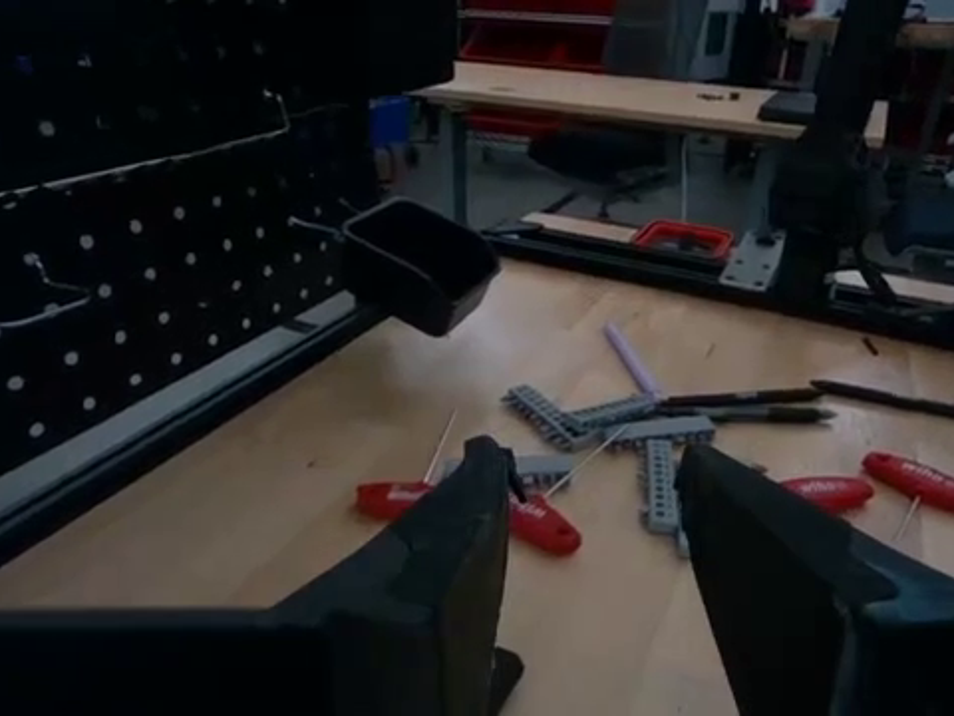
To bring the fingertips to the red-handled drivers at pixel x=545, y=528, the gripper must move 0 cm left, 17 cm down and 23 cm forward.
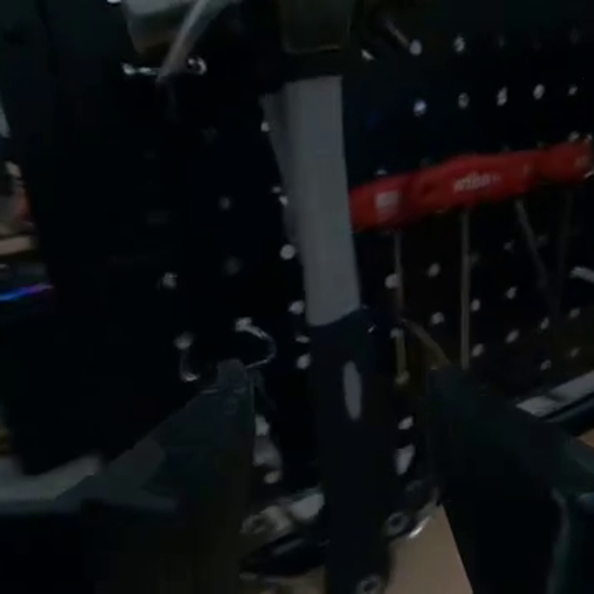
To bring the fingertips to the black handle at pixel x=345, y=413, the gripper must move 1 cm right, 6 cm down and 10 cm forward.
